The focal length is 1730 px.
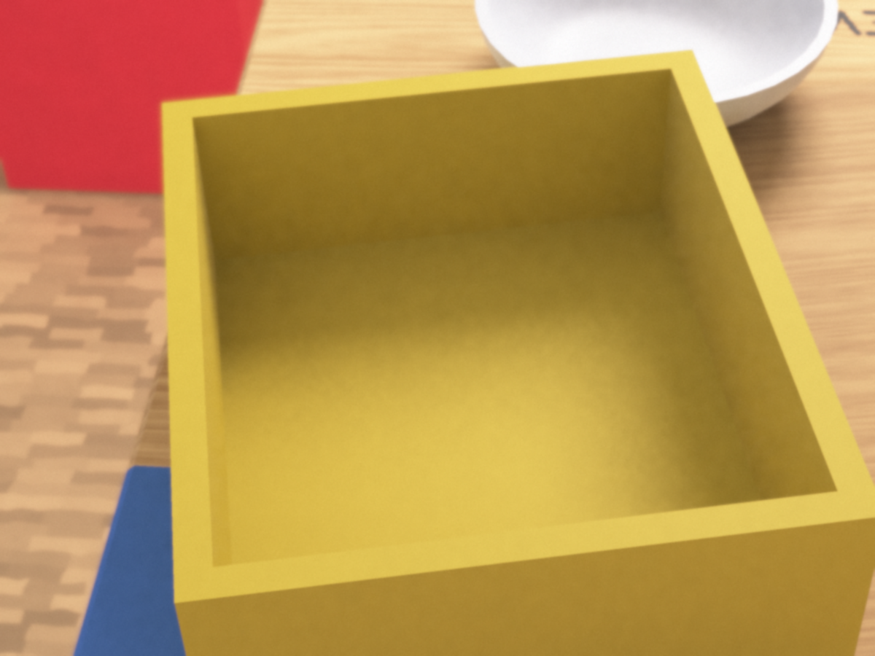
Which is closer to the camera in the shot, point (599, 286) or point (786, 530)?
point (786, 530)

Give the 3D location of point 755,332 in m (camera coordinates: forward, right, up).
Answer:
(0.353, 0.065, -0.001)

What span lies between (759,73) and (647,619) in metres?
0.20

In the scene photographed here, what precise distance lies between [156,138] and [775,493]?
142.4cm

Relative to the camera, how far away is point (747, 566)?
308mm

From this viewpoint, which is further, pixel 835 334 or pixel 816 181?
pixel 816 181

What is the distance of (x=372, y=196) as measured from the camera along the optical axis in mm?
416

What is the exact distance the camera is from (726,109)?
0.43 m

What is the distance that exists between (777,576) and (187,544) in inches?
4.16

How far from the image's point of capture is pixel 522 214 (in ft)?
1.40

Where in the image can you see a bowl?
(644,26)

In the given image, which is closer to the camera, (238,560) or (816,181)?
(238,560)

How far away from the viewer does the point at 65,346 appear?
1610 millimetres

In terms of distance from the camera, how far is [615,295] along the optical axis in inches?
16.14

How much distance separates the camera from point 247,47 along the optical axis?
5.409 ft

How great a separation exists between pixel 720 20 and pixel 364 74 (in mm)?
102

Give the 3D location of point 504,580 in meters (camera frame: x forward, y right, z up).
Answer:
(0.302, 0.012, -0.044)

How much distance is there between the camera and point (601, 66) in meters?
0.40
